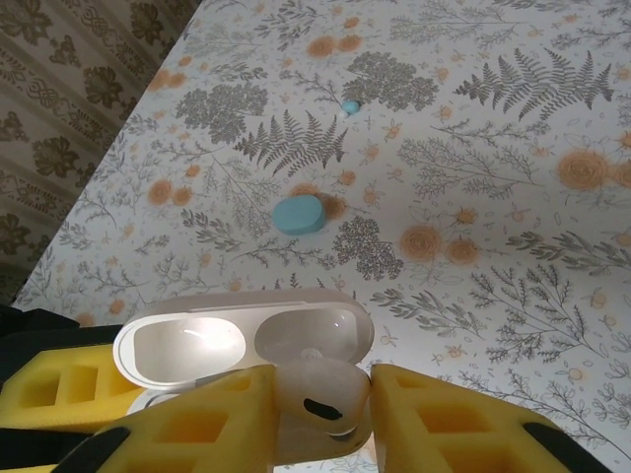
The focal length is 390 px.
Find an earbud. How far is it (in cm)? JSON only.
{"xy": [322, 391], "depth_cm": 8.2}
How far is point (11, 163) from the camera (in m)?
0.558
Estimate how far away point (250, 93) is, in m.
0.552
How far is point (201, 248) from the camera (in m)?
0.479
